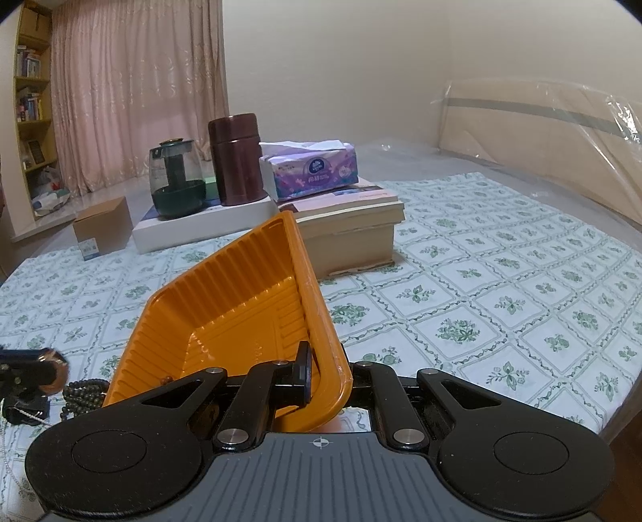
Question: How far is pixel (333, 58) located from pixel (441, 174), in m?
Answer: Roughly 0.884 m.

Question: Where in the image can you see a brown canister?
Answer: (237, 159)

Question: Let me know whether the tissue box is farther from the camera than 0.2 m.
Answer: Yes.

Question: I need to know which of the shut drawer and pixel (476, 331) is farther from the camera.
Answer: The camera can't see the shut drawer from here.

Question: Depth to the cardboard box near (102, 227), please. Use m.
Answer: Estimated at 0.570 m.

